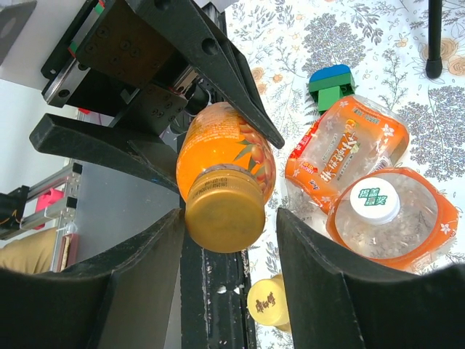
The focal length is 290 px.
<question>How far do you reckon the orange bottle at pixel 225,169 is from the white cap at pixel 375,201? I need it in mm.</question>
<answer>110 mm</answer>
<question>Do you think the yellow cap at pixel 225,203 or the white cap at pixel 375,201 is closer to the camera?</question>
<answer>The yellow cap</answer>
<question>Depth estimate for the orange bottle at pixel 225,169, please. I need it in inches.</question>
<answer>5.8 in</answer>
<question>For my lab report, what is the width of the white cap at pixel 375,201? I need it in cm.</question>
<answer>2.8 cm</answer>
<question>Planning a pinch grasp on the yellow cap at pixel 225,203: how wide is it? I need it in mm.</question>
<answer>36 mm</answer>
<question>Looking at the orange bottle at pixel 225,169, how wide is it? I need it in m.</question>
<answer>0.058 m</answer>
